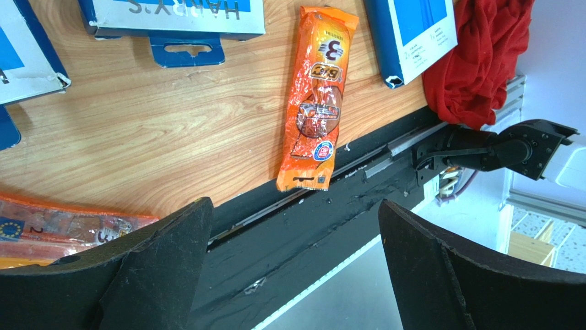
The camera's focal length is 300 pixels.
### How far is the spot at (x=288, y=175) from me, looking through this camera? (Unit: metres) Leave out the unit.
0.306

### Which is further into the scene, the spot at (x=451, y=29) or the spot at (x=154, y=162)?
spot at (x=451, y=29)

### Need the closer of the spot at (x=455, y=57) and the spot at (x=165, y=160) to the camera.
spot at (x=165, y=160)

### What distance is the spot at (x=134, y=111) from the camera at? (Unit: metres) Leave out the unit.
0.221

